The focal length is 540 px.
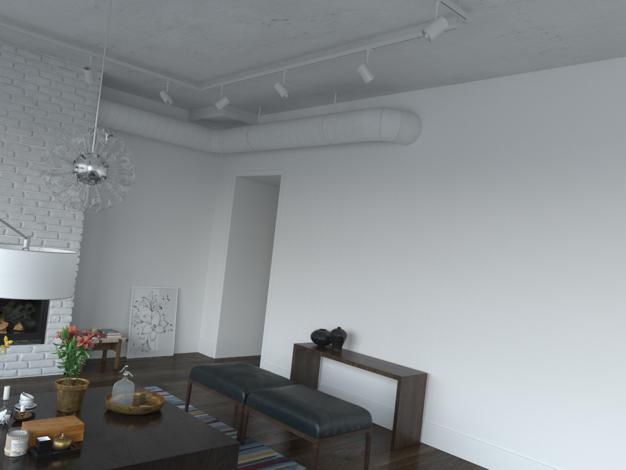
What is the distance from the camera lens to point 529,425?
4.15 metres

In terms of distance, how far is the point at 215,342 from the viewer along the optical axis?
7234 mm

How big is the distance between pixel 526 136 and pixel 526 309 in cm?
140

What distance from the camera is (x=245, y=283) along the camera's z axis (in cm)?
749

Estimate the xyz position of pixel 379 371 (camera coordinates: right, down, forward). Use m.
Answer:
(0.58, 1.19, 4.70)

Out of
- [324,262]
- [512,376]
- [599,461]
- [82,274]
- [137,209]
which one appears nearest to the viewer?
[599,461]

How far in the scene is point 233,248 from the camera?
7.31m

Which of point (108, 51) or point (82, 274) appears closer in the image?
point (108, 51)

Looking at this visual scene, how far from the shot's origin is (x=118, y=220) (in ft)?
21.6

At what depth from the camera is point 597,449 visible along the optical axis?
12.5 feet

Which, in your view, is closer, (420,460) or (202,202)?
(420,460)

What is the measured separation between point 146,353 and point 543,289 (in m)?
4.83

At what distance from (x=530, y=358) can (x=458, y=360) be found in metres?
0.63

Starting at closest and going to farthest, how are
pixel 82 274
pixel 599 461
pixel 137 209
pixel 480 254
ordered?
pixel 599 461 < pixel 480 254 < pixel 82 274 < pixel 137 209

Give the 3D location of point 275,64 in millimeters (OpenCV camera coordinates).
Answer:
(-342, -1550, 4935)

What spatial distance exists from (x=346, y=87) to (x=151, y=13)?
6.70 ft

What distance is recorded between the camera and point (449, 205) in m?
4.85

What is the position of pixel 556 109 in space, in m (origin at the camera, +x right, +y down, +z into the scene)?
(1.90, -0.98, 4.24)

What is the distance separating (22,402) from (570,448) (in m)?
3.73

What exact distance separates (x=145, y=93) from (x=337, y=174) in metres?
2.58

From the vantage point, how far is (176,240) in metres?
7.16

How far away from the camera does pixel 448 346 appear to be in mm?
4720

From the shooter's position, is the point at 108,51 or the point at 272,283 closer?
the point at 108,51
